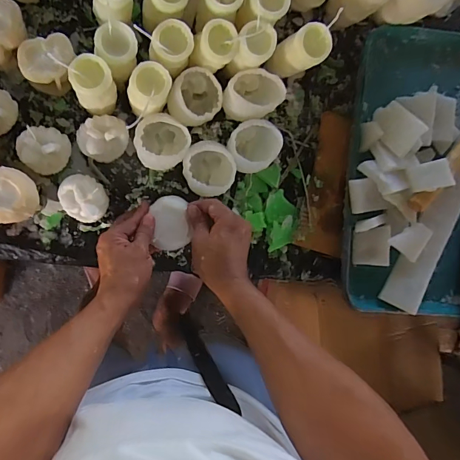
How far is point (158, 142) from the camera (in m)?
0.532
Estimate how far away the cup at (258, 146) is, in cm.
58.3
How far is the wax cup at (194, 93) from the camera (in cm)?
56.4
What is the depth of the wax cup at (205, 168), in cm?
57.5
